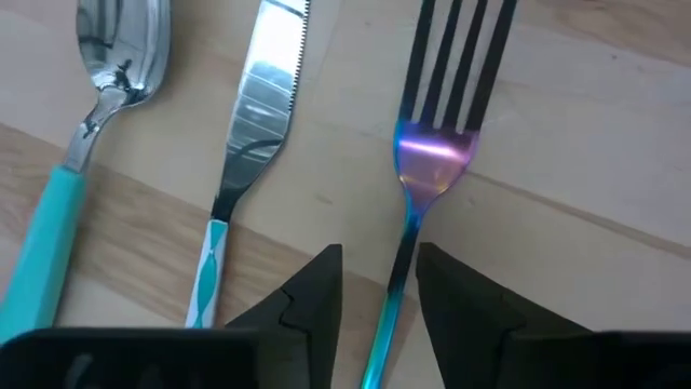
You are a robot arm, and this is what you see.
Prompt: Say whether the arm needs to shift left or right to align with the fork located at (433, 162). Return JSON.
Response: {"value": "right"}

